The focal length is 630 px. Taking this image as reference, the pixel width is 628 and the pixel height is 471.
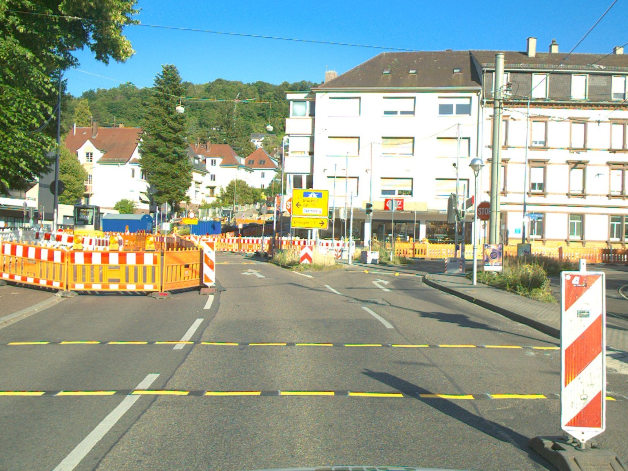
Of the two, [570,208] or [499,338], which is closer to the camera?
[499,338]

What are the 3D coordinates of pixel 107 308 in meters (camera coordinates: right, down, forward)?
(-4.11, 1.39, 12.76)

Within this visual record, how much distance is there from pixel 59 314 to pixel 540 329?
8.81 m

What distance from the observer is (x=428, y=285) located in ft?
66.3

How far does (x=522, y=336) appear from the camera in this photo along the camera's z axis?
984 cm

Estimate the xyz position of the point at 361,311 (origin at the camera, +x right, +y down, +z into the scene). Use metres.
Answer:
(0.95, 1.45, 12.76)

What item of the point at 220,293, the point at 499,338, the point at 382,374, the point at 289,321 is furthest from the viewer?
the point at 220,293

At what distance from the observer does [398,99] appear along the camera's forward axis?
48.9 meters

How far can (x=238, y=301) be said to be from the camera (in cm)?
1452

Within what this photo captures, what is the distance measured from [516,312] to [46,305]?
9592 millimetres

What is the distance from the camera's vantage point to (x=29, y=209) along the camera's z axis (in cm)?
6292

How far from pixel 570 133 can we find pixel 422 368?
44.6m

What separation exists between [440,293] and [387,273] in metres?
8.39

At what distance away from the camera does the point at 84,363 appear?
297 inches

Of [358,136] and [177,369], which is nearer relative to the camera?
[177,369]

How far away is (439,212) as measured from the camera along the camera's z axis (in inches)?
1832

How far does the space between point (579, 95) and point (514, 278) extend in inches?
1323

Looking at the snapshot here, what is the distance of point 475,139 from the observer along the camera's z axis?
156 ft

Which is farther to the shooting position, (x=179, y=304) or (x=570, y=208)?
(x=570, y=208)

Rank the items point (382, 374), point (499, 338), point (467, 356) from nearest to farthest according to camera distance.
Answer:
point (382, 374), point (467, 356), point (499, 338)

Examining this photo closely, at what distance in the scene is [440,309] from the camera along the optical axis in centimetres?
1325

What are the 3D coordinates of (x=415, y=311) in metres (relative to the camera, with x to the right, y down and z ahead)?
(2.06, 1.47, 12.81)

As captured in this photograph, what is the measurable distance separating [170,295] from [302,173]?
36405 millimetres
